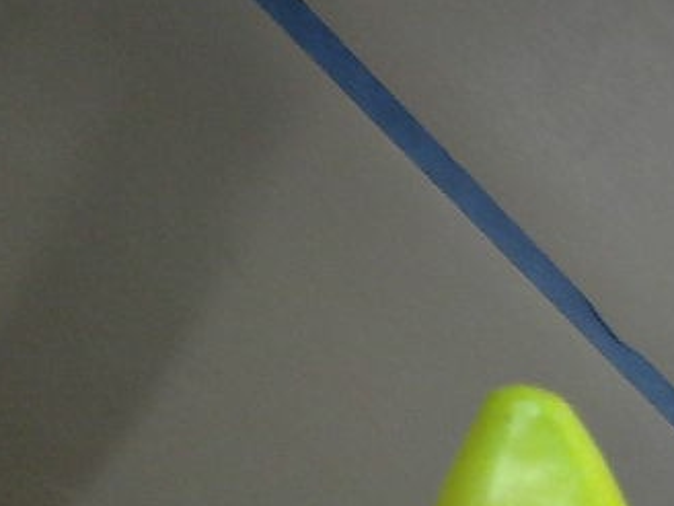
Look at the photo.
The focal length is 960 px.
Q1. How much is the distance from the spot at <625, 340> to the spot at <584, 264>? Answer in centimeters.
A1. 2.4 cm.

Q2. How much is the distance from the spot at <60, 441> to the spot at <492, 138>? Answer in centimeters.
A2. 13.2 cm.

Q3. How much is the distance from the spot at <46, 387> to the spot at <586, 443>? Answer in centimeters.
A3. 14.1 cm.

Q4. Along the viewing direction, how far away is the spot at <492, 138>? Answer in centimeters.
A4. 25.2 cm.

